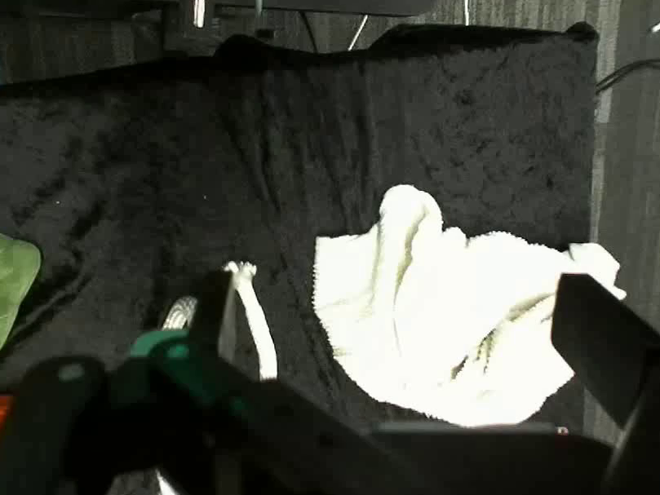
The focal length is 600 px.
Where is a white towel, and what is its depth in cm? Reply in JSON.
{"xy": [453, 321], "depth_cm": 48.3}
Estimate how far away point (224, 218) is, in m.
0.450
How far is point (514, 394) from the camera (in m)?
0.518
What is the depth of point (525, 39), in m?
0.501
